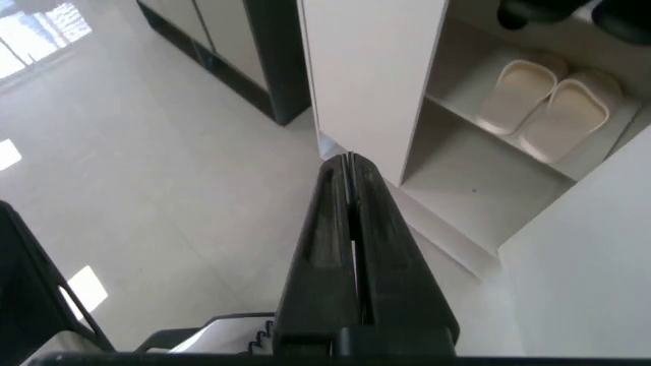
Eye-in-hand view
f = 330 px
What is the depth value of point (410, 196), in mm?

approx. 885 mm

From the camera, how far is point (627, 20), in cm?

approx. 34.7 cm

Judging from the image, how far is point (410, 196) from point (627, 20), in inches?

approx. 23.0 in

